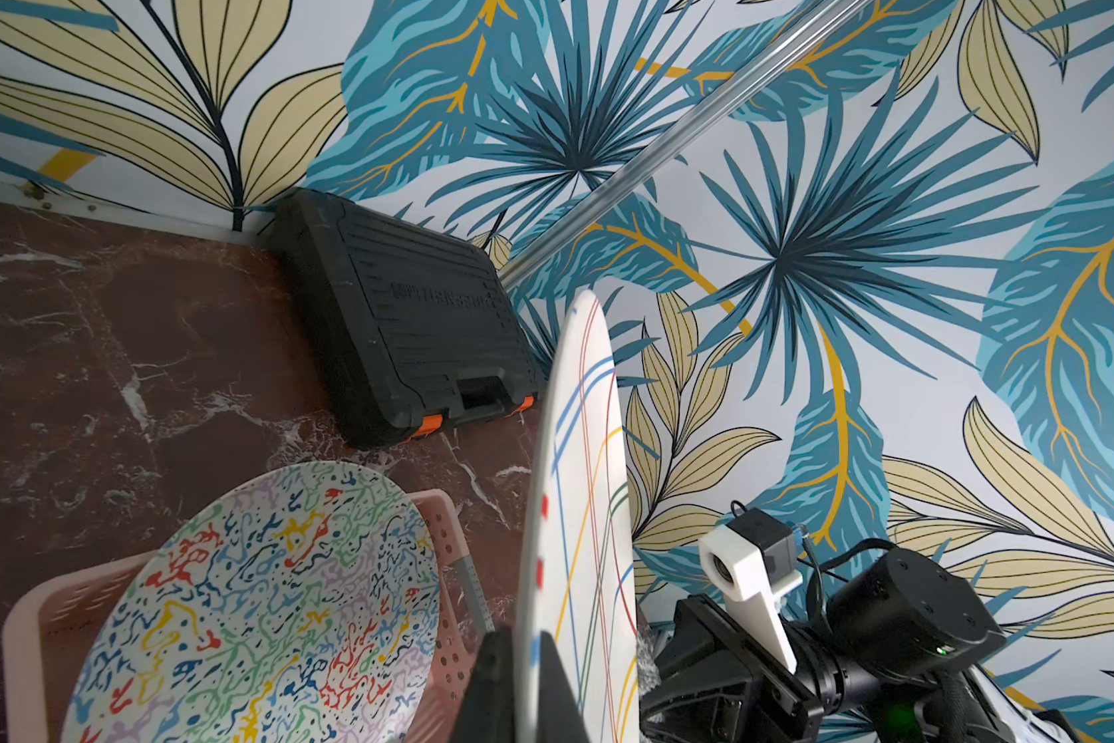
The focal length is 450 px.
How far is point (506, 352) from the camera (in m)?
0.678
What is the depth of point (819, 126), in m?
0.671
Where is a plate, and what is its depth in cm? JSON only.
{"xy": [252, 681], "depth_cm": 28.5}
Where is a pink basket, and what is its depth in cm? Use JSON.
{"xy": [57, 617], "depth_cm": 22.3}
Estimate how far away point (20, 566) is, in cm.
26.2
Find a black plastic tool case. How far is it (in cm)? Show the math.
Position in the image: (403, 304)
Edges: (368, 209), (449, 425)
Size in pixels = √((449 - 368)² + (425 - 209)²) = 231 px
Real size ≈ 27.2 cm
Distance = focal length · real size / size in pixels = 450 · 27.2 / 231 = 53.0 cm
